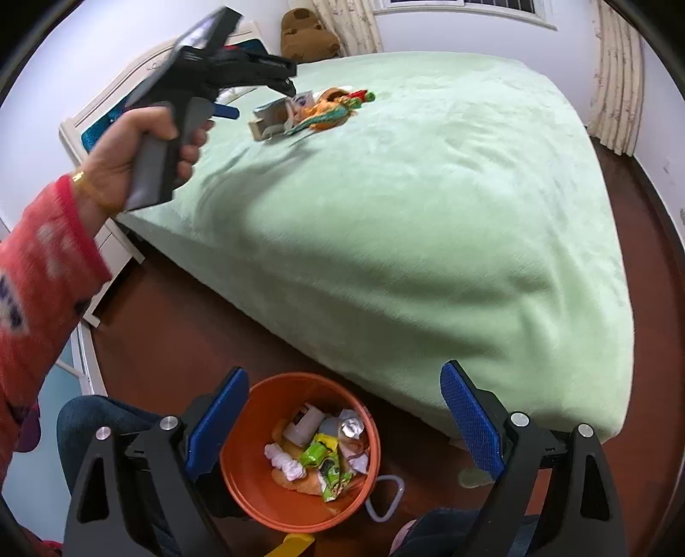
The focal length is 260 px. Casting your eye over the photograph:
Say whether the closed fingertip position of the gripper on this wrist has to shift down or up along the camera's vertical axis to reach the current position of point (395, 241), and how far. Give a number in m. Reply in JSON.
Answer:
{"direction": "up", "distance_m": 0.071}

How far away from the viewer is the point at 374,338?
0.683 ft

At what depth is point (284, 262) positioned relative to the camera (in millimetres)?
212

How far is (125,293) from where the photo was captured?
1.122m

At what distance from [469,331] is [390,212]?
9.1 centimetres

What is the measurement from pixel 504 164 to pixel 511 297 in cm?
12.2

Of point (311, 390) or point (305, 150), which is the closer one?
point (305, 150)

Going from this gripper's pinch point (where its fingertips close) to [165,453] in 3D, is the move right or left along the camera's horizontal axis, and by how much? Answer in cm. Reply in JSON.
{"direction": "left", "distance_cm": 5.2}

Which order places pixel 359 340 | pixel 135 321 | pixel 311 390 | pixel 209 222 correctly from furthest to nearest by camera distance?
pixel 135 321, pixel 311 390, pixel 209 222, pixel 359 340

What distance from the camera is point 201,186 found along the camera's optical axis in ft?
0.963

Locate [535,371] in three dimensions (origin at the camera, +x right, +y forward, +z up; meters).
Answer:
(0.114, 0.123, -0.044)

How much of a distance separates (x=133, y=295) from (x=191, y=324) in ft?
2.050

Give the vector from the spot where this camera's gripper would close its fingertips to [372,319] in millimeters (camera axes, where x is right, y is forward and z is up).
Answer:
(19, 63, 21)

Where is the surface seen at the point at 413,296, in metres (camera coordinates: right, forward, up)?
(0.043, 0.162, 0.001)

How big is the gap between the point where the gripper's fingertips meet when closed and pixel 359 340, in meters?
0.097

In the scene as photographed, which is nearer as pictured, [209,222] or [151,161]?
[151,161]

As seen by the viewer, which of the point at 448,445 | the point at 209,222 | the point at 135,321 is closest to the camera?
the point at 209,222

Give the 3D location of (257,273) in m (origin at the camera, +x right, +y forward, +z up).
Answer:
(-0.090, 0.260, 0.025)

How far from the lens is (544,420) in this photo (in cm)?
11.5

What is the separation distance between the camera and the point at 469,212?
148mm

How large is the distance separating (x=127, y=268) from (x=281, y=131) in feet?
5.116

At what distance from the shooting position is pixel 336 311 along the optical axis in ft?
0.707

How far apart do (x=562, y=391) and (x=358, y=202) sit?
0.180 metres

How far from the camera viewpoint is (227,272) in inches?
12.88

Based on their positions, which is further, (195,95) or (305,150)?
(305,150)

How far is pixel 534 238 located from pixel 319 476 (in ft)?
1.532

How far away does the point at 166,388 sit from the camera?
722 millimetres
